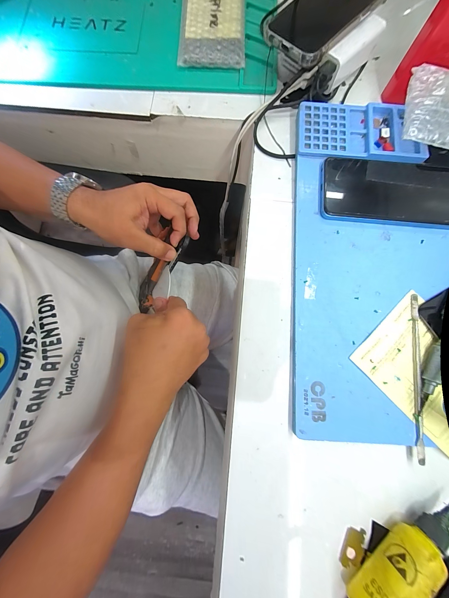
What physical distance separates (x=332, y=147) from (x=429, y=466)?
35.8 centimetres

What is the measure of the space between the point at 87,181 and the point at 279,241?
25.6cm

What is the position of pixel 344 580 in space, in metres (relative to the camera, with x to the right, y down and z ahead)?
(0.108, 0.253, 0.199)

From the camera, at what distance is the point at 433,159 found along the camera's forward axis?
0.26 m

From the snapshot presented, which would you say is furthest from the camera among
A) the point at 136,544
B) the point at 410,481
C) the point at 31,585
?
the point at 136,544

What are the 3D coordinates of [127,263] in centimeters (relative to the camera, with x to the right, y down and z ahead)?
(-17.0, -6.3, 39.1)

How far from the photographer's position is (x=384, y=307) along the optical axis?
0.781ft

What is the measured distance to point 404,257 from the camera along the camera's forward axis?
250mm

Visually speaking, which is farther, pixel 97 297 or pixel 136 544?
pixel 136 544

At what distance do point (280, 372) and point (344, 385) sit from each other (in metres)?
0.06

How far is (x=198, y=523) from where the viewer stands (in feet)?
2.96

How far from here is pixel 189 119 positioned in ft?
0.96

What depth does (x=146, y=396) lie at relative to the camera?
0.715ft

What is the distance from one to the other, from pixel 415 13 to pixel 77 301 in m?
0.72

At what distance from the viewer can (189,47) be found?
0.951 feet

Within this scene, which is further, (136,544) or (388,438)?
(136,544)

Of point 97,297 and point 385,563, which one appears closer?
point 385,563

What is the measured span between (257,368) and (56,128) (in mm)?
437

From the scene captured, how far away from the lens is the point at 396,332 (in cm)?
23.2

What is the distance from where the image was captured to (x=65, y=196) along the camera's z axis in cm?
26.7

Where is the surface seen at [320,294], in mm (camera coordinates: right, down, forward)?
(103, -5, 240)

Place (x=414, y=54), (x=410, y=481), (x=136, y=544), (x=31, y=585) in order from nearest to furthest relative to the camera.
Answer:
(x=31, y=585) < (x=410, y=481) < (x=414, y=54) < (x=136, y=544)

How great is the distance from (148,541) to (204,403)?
875 mm
